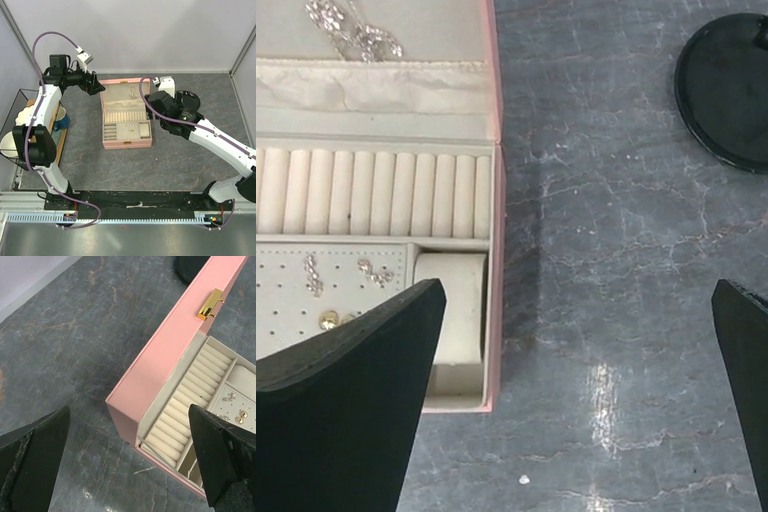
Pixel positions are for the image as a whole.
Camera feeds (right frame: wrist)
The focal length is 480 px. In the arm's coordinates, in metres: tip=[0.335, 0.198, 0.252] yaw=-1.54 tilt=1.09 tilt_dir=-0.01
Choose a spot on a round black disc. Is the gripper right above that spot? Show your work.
Round black disc: at (757, 91)
Where the gripper would land: (554, 316)
Gap right in the image ≈ 0.180 m
Gap up in the image ≈ 0.199 m
Image right, in the arm's axes = (cos(yaw), sin(yaw)) = (cos(-1.54), sin(-1.54)) = (0.031, -1.000)
Image up, in the arm's axes = (-sin(yaw), cos(yaw)) = (1.000, 0.031)
Move = gap right × image right + gap up × image up = 0.180 × (0.031, -1.000) + 0.199 × (1.000, 0.031) = (0.205, -0.174) m
Target = tip + move = (0.335, 0.198) + (0.205, -0.174) = (0.540, 0.024) m
Length of the move = √(0.205² + (-0.174)²) = 0.269 m
Lined up (within 0.02 m)? 0.269 ≥ 0.02, so no
